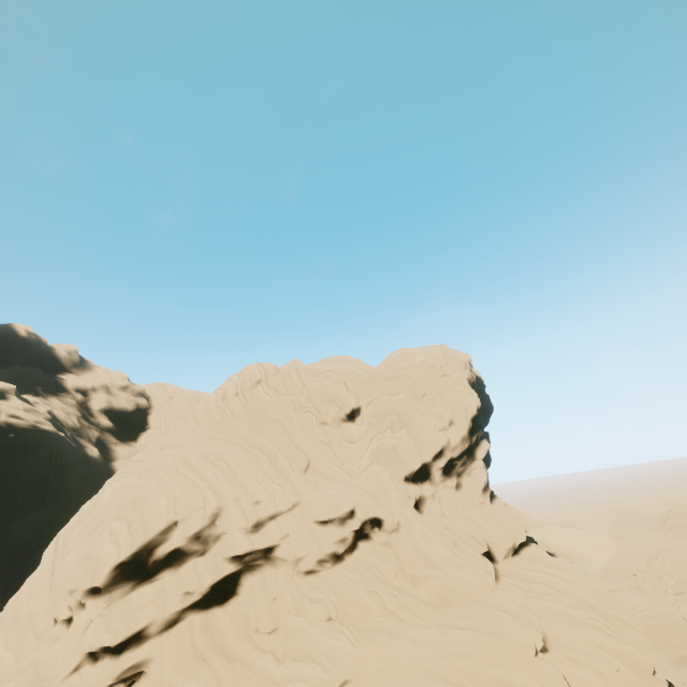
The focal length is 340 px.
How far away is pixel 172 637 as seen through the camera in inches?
952

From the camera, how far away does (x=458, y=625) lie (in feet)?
73.5

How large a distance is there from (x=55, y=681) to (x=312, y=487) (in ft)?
69.2

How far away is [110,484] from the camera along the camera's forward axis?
30.6m

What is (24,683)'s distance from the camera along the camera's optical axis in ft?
78.6

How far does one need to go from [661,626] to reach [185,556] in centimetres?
4837

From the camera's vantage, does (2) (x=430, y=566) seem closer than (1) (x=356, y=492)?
Yes

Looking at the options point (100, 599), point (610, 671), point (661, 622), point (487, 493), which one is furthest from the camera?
point (661, 622)

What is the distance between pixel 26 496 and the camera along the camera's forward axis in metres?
53.6

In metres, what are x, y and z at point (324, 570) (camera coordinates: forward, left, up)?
(27.03, 1.48, -17.87)

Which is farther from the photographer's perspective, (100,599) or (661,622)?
(661,622)

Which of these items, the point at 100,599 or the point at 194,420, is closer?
the point at 100,599

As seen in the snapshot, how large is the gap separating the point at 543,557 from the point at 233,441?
28900mm

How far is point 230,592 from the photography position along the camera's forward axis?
26047 mm

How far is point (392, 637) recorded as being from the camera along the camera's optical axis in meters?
22.7

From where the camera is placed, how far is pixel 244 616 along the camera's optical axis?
24984mm

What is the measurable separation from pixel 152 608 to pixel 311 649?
1169cm

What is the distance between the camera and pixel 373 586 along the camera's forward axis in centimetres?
2556

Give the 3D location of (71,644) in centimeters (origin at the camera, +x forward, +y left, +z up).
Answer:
(2408, 1907, -2111)

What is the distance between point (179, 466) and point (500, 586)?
88.7 ft

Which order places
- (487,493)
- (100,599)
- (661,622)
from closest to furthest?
(100,599) < (487,493) < (661,622)

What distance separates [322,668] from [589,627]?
1719 centimetres

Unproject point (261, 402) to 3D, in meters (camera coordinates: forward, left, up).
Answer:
(40.12, 9.59, -6.83)
